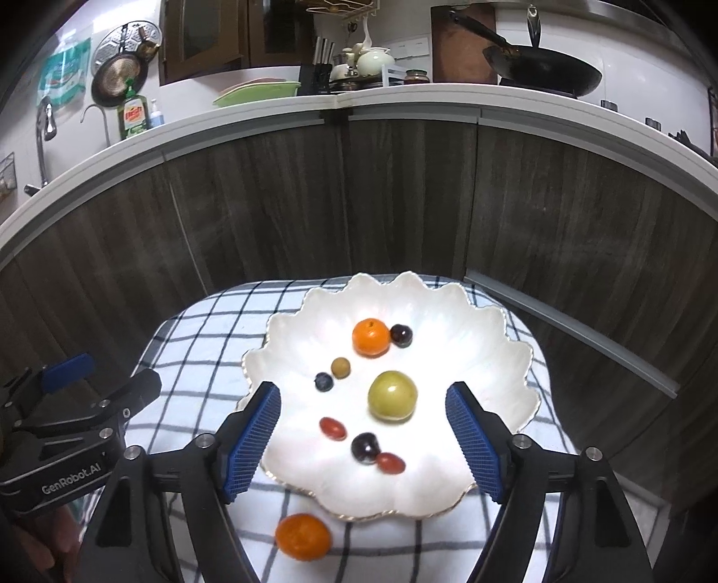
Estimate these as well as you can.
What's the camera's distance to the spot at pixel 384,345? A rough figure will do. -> 32 centimeters
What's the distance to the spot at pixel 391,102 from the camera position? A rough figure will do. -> 45 centimeters
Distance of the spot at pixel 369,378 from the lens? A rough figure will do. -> 30 centimeters
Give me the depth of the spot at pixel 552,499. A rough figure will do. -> 16 centimeters
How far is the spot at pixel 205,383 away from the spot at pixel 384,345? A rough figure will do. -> 23 centimeters
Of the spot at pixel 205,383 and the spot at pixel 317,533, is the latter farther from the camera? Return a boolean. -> false
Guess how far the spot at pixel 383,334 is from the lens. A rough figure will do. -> 32 centimeters
